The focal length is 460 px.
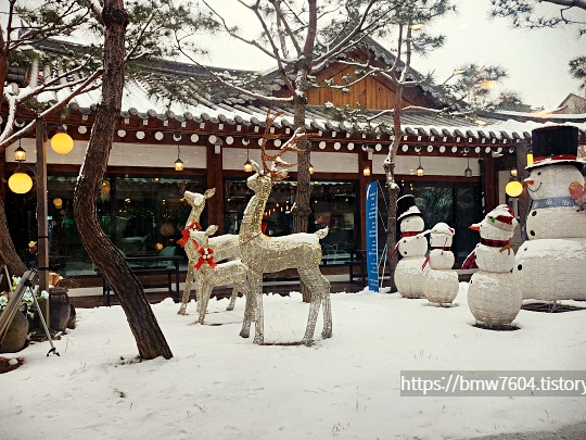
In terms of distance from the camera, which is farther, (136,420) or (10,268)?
(10,268)

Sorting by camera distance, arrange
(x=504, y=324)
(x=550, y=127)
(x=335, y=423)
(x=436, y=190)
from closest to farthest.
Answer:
(x=335, y=423), (x=504, y=324), (x=550, y=127), (x=436, y=190)

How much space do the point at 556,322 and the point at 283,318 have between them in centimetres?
306

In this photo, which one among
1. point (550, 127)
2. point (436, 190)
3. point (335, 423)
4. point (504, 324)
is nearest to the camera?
point (335, 423)

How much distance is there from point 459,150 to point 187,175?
654 centimetres

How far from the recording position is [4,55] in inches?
219

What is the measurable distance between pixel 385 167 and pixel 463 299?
8.77 ft

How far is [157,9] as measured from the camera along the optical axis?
6464mm

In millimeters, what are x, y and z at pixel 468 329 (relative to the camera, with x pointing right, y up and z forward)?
(1874, -1174, 5016)

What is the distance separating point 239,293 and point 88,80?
367cm

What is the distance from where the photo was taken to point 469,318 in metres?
5.57

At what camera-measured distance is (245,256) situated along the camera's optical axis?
4.65 meters

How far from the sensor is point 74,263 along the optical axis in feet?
29.0

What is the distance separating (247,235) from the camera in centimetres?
462

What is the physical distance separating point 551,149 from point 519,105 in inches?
33.4

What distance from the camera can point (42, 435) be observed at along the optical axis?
2.66 metres

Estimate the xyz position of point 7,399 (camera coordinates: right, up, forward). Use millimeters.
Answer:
(-2030, -1271, 3237)

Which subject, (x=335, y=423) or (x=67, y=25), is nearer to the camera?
(x=335, y=423)

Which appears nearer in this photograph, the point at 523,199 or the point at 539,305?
the point at 539,305

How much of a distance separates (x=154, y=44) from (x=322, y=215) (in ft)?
19.0

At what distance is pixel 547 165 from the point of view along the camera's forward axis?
600 centimetres

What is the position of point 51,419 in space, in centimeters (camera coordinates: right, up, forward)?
(-151, -125, 286)

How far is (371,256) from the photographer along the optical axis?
8258mm
